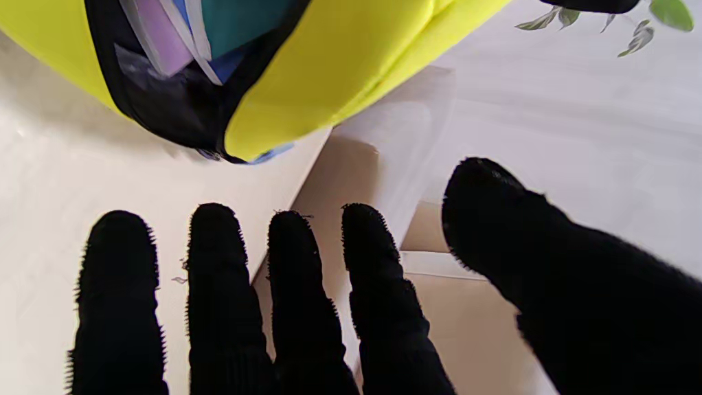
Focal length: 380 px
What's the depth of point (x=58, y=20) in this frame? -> 13.8 cm
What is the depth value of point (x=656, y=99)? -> 63.3 cm
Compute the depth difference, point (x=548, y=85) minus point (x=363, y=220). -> 55.1 cm
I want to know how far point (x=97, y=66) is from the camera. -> 15.6 cm
